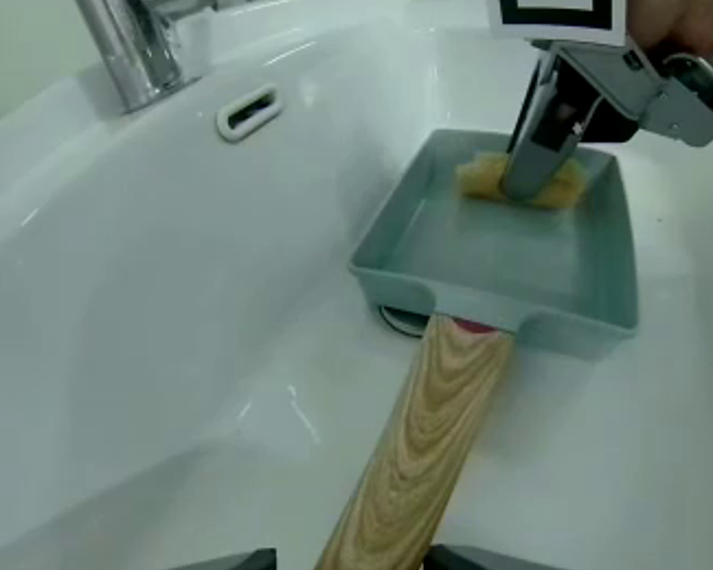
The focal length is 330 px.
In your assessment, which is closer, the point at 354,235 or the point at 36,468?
the point at 36,468

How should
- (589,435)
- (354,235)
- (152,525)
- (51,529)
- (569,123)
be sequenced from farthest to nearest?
(354,235)
(569,123)
(589,435)
(152,525)
(51,529)

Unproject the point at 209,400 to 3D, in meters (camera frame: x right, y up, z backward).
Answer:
(-0.079, -0.058, -0.158)

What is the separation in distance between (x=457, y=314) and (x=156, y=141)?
0.525 feet

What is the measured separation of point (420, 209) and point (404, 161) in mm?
65

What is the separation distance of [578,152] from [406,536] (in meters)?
0.312

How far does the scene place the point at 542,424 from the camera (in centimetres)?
14.9

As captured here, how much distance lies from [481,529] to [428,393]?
71mm

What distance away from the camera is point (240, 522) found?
0.407ft

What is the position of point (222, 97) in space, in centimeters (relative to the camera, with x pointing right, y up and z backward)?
(-6.8, 10.3, -16.9)

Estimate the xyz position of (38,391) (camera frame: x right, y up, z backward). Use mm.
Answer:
(-124, -32, -94)

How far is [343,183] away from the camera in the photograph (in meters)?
0.250

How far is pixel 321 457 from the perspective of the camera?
14.8cm

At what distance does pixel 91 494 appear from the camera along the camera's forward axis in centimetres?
10.1

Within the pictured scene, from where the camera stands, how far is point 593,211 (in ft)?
0.848

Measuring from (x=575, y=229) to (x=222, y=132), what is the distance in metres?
0.255

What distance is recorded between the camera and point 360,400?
17.0 centimetres

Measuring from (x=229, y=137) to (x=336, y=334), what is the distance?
0.127 m

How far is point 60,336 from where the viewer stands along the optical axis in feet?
0.343

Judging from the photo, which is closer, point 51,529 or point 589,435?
point 51,529

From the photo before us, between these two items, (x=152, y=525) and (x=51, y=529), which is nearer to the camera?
(x=51, y=529)

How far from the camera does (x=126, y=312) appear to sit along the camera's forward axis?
0.128 m

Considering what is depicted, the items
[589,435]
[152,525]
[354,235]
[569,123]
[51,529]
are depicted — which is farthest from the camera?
[354,235]
